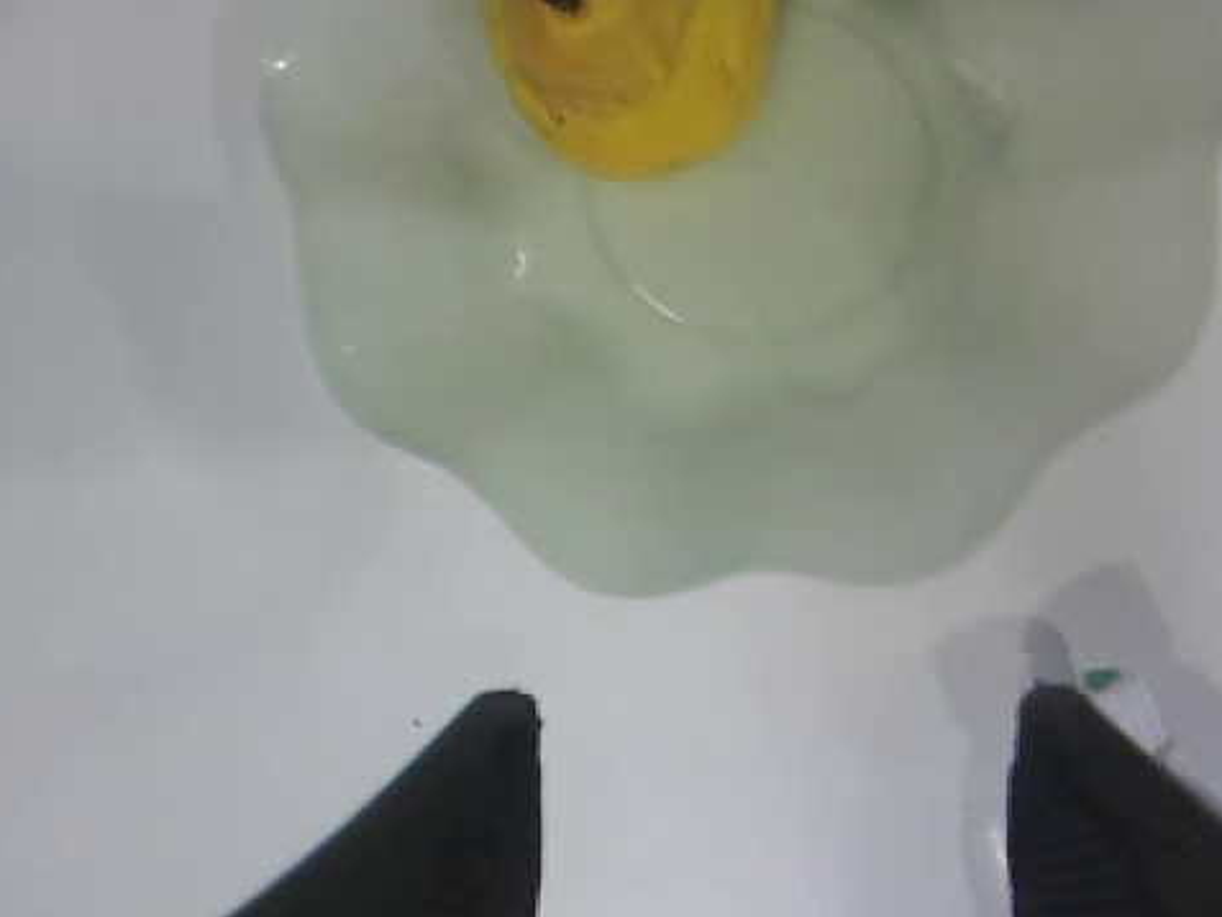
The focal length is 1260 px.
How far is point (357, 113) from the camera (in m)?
0.287
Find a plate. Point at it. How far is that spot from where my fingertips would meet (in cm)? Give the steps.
Where the fingertips would meet: at (774, 780), depth ≈ 12.0 cm
Plate: at (777, 388), depth ≈ 33.0 cm
Ahead = object depth − fingertip depth = 33.0 − 12.0 = 21.0 cm
Right of the fingertips ≈ 0.5 cm
Down from the fingertips ≈ -4.8 cm
Total distance = √(ahead² + right² + down²) = √(21.0² + 0.5² + (-4.8)²) = 21.5 cm
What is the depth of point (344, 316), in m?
0.284
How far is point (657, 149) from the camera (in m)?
0.288
